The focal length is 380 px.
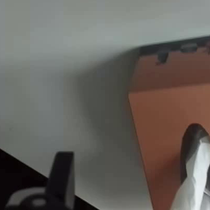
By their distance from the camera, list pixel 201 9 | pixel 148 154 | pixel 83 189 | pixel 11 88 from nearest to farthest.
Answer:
pixel 148 154
pixel 201 9
pixel 11 88
pixel 83 189

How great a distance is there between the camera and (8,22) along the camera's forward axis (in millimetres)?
476

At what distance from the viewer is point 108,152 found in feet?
1.802

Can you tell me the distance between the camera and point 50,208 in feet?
0.362

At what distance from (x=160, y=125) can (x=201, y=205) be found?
8.4cm

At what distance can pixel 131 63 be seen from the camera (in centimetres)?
47.2

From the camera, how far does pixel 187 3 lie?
42.4 cm

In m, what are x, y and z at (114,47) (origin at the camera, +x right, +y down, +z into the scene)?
(0.012, -0.069, 0.466)

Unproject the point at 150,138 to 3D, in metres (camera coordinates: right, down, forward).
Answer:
(0.046, 0.033, 0.376)

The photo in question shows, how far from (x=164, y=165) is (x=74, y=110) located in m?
0.178

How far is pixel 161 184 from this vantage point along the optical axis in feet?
1.320

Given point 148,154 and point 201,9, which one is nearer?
point 148,154

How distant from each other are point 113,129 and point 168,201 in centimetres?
14.6

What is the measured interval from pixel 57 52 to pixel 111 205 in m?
0.266

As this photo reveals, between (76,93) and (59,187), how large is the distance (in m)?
0.387

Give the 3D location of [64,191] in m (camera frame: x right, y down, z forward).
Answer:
(-0.013, 0.029, 0.125)

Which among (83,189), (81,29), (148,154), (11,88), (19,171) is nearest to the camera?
(148,154)

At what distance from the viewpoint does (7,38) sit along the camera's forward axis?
0.487 meters

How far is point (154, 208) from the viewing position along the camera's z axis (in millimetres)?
422

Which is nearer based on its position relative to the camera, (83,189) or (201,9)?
(201,9)

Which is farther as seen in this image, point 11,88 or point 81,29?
point 11,88

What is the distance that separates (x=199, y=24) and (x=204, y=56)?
6.2 cm

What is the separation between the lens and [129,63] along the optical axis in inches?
18.62
